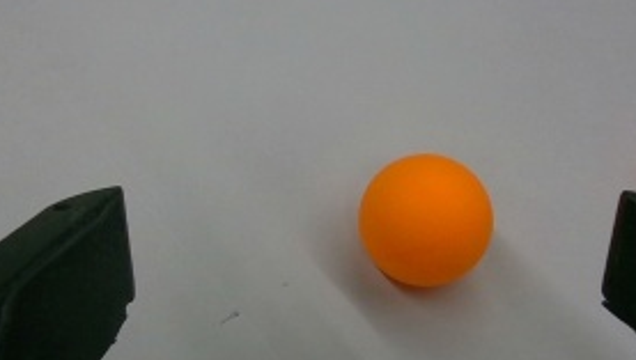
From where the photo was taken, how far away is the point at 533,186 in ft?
0.616

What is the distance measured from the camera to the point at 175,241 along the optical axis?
0.163 meters

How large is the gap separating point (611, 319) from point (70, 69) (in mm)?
218

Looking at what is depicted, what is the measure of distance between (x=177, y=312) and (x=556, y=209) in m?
0.138

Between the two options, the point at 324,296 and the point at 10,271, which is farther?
the point at 324,296

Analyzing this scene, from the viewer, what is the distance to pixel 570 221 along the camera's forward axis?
0.594ft

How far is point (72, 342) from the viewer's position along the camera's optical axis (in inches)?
2.74

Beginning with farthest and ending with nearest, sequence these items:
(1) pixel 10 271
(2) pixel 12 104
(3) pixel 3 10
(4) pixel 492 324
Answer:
(3) pixel 3 10
(2) pixel 12 104
(4) pixel 492 324
(1) pixel 10 271

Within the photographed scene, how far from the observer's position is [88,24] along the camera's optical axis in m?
0.213

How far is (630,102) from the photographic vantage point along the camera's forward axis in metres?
0.217

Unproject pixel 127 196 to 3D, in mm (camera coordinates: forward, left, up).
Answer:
(171, 65, -5)

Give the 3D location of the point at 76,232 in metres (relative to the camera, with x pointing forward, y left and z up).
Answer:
(0.073, 0.035, -0.008)

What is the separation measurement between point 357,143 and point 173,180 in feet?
0.226

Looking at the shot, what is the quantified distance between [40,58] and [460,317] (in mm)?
187

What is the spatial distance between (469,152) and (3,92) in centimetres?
18.0

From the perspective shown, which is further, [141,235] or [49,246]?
[141,235]

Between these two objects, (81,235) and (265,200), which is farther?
(265,200)

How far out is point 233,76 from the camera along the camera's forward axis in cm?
20.4

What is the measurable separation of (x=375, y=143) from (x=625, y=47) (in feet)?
0.471

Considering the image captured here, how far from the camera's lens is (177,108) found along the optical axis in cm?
19.3

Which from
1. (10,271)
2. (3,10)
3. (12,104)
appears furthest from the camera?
(3,10)

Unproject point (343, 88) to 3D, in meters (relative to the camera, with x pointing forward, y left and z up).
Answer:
(0.206, -0.011, 0.038)

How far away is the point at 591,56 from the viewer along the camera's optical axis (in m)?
0.231
